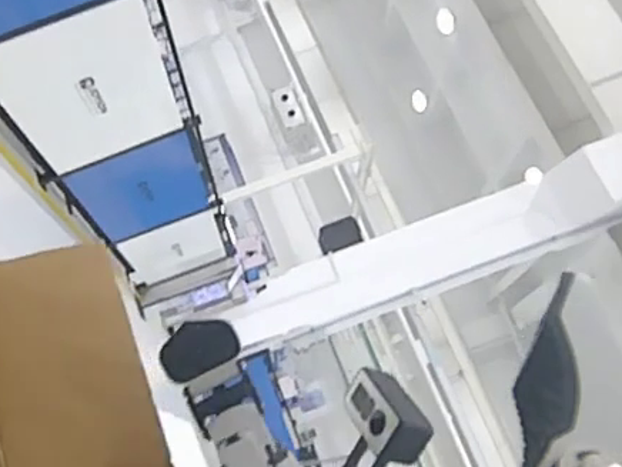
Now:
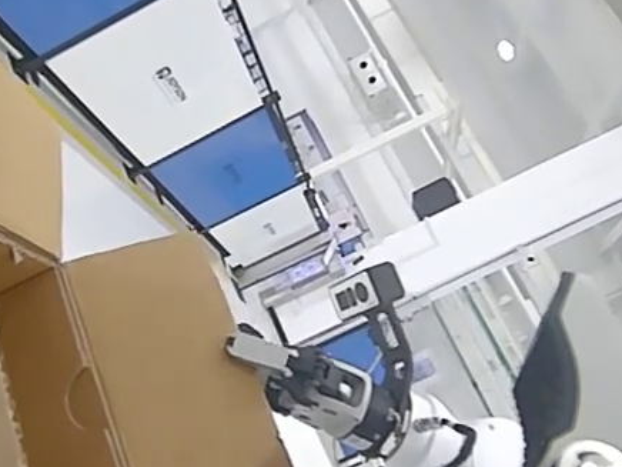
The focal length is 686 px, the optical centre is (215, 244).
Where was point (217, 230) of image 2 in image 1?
[124, 246]
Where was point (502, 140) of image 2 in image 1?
[408, 186]
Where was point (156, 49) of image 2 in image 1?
[81, 58]
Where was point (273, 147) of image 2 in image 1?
[188, 168]
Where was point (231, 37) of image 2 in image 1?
[158, 54]
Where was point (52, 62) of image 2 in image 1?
out of view
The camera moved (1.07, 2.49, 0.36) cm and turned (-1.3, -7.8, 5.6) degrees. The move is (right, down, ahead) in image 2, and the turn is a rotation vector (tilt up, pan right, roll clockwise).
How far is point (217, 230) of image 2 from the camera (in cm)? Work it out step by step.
Same point in image 1: (124, 246)
Lens distortion: small
Corrected for the turn = (124, 246) rotated by (1.3, 7.8, -5.6) degrees = (218, 235)
Parallax in y = 235 - 230 = 5 px, too small to triangulate
Depth ≈ 552.5 cm
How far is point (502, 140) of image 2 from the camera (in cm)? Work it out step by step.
Same point in image 1: (408, 186)
Lens distortion: small
Corrected for the turn = (408, 186) rotated by (1.3, 7.8, -5.6) degrees = (506, 143)
Parallax in x = 506 - 502 = 4 px, too small to triangulate
Depth ≈ 665.6 cm
